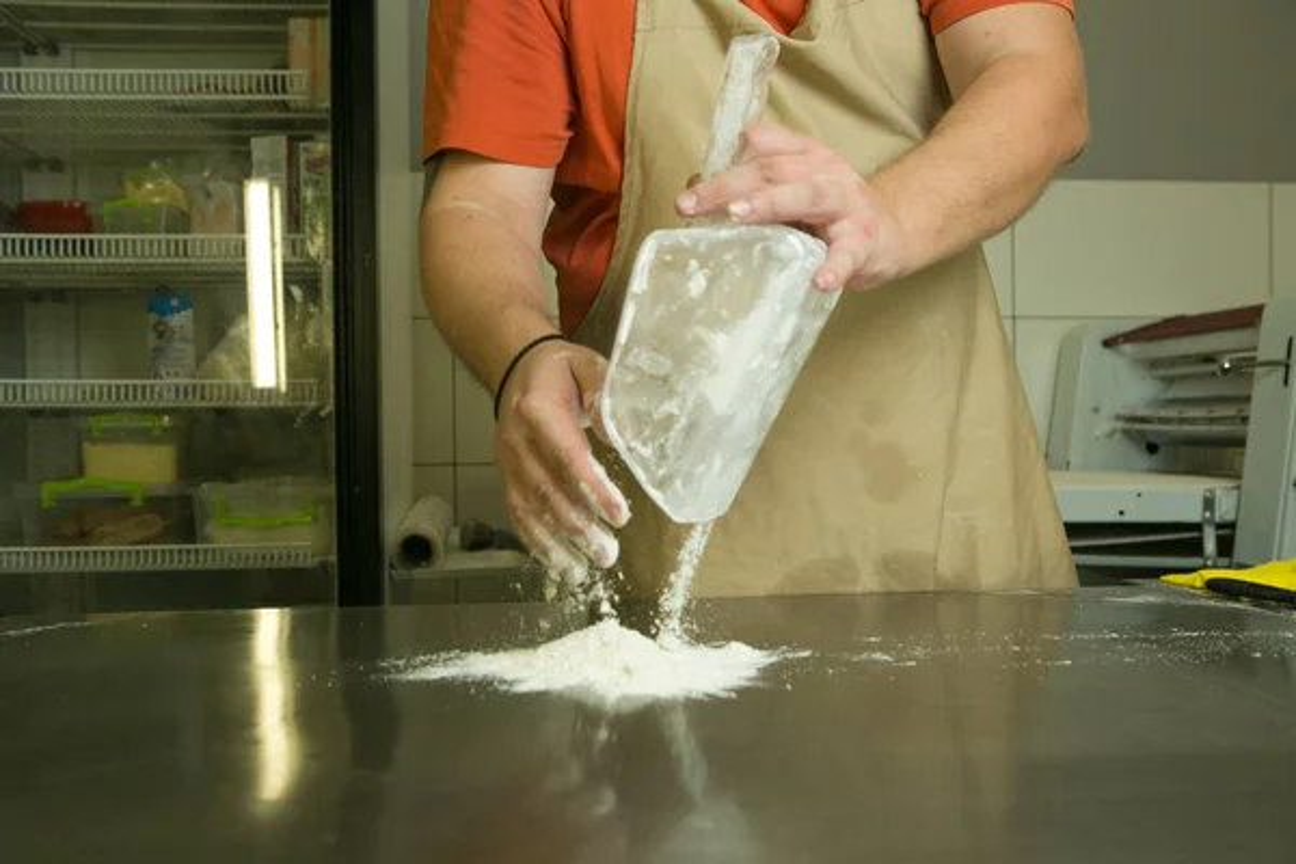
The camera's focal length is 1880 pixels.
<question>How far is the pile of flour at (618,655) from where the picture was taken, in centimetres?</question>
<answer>115.7 centimetres</answer>
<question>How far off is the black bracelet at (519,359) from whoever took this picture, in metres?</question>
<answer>1.316 metres</answer>
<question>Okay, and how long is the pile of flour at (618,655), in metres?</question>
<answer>0.235 metres</answer>
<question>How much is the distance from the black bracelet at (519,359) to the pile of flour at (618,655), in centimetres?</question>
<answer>25.6 centimetres</answer>
